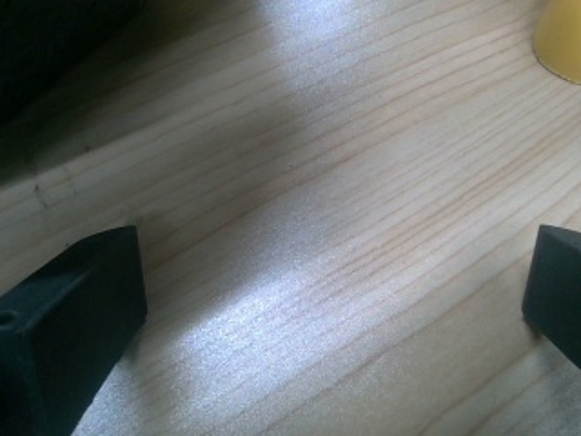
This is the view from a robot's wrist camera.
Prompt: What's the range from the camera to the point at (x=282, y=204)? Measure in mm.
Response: 113 millimeters

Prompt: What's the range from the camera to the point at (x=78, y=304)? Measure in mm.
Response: 65 millimeters

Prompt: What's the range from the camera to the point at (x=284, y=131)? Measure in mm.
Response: 124 millimeters

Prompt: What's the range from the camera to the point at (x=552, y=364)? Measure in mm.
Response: 95 millimeters

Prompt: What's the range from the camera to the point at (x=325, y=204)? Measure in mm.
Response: 113 millimeters

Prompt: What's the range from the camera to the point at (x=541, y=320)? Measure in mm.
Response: 83 millimeters

